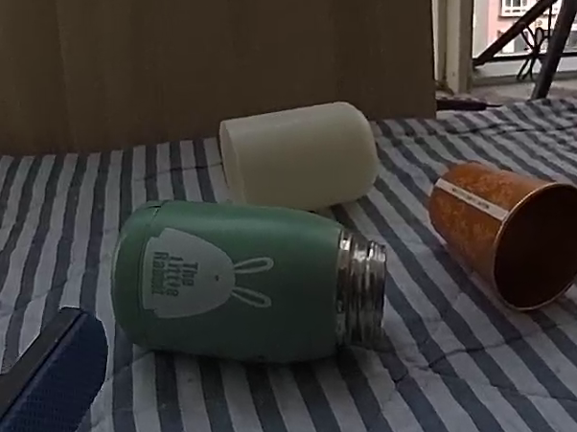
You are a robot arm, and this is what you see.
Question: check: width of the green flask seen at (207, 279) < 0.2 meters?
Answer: yes

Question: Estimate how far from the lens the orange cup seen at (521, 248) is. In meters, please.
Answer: The orange cup seen at (521, 248) sits about 0.326 meters away.

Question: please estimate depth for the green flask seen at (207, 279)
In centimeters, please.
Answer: 24.4 centimeters, roughly.

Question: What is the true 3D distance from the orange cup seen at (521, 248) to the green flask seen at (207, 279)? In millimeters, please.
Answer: 180 millimeters or so.

